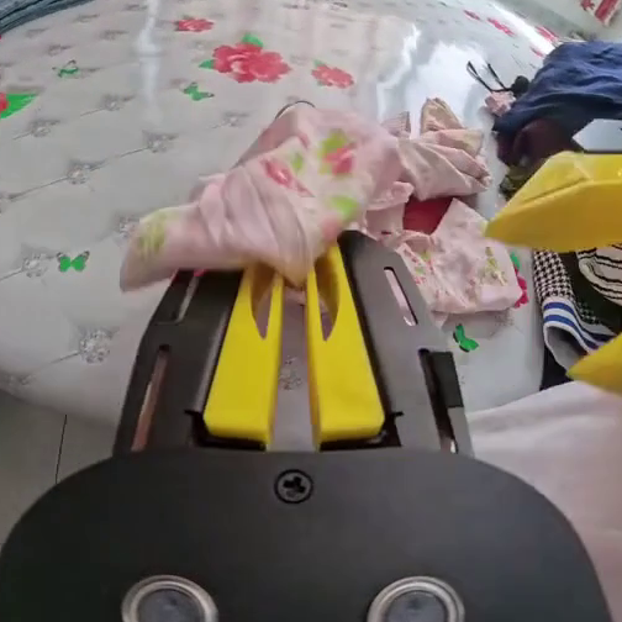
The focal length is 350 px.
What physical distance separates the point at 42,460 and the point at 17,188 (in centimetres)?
99.4

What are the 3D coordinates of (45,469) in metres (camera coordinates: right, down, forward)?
(-0.827, 0.574, 0.888)

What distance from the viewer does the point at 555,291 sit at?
0.43 meters

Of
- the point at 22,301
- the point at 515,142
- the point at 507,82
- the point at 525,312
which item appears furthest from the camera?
the point at 507,82

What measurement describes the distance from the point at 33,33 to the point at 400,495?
89.1 cm

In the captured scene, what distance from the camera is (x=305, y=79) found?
0.53m

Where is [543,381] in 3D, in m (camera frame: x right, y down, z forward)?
(0.319, 0.116, 0.426)

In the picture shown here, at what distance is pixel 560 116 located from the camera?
1.476 feet

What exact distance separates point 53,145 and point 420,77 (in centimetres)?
73.5

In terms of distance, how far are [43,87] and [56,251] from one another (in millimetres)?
335

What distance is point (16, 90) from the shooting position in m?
0.36

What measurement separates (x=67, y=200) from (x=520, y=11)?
2278 mm

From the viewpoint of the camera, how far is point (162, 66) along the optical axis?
0.46 m

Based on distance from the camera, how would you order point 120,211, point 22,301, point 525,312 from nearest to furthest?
point 22,301 < point 120,211 < point 525,312

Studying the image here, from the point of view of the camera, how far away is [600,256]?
0.41 meters

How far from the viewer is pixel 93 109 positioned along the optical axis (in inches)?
15.58

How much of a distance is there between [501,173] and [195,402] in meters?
0.67

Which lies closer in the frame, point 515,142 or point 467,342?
point 467,342

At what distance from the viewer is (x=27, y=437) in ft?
2.95

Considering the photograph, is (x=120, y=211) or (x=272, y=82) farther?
(x=272, y=82)

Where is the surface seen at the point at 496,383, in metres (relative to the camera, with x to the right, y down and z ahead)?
(0.230, 0.101, 0.407)

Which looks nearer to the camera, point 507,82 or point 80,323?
point 80,323

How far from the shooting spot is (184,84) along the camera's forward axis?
45.5cm
